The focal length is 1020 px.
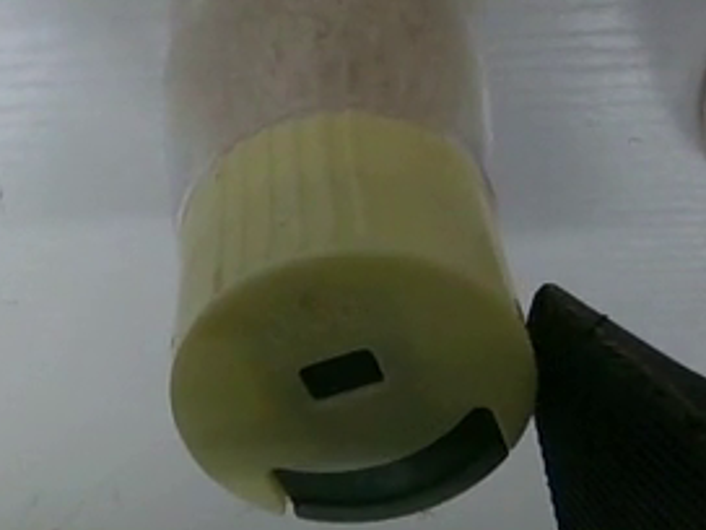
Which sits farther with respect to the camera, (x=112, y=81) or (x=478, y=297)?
(x=112, y=81)

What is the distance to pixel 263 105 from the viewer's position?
152 mm

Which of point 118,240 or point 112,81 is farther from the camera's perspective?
point 118,240

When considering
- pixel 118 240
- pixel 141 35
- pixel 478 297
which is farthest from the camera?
pixel 118 240

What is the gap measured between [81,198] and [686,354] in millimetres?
160

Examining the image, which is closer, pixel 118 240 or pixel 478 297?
pixel 478 297

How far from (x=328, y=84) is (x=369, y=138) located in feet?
0.063

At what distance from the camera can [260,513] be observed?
0.301 metres

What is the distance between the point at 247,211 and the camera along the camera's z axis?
13.0 cm

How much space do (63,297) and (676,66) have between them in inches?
6.03

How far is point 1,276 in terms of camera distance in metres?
0.246

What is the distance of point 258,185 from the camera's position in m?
0.133

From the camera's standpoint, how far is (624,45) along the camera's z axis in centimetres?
22.1

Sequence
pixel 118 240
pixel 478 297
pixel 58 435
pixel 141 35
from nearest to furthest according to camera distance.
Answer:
pixel 478 297, pixel 141 35, pixel 118 240, pixel 58 435

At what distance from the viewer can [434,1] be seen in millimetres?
192

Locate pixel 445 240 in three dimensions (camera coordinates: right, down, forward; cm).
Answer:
(1.1, -0.3, 12.5)

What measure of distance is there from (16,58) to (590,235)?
139 millimetres

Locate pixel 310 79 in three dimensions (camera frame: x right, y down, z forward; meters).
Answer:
(-0.007, -0.029, 0.155)

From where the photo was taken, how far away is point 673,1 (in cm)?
21.6

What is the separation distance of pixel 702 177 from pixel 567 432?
132 millimetres

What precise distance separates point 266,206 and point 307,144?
13 mm

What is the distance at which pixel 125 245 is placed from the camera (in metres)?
0.242

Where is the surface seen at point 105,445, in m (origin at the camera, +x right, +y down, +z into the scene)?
(-0.069, 0.049, 0.281)
